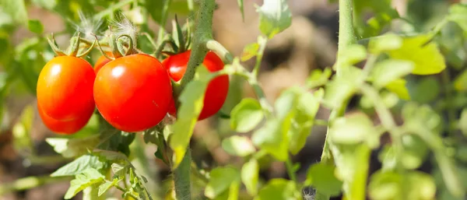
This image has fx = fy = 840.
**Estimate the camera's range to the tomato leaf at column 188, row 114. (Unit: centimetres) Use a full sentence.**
The estimated depth of the tomato leaf at column 188, row 114 from the camera is 41.8 centimeters.

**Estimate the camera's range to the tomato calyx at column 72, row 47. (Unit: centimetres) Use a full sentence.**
The estimated depth of the tomato calyx at column 72, row 47 from the camera is 55.0 centimeters.

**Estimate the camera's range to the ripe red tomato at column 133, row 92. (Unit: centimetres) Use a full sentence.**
The estimated depth of the ripe red tomato at column 133, row 92 from the camera is 50.7 centimeters.

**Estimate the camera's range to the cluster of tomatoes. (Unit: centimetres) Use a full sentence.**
The estimated depth of the cluster of tomatoes from the camera is 50.7 centimeters.

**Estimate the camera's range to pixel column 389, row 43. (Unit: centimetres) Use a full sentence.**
The estimated depth of pixel column 389, row 43 from the camera is 39.1 centimeters.

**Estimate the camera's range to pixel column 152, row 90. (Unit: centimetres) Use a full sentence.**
The estimated depth of pixel column 152, row 90 from the camera is 51.0 centimeters.

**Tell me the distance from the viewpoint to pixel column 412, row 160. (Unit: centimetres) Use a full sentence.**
Pixel column 412, row 160 lies at roughly 37.9 centimeters from the camera.

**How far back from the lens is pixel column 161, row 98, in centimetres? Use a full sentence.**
The distance between the lens and pixel column 161, row 98 is 51.5 centimeters.

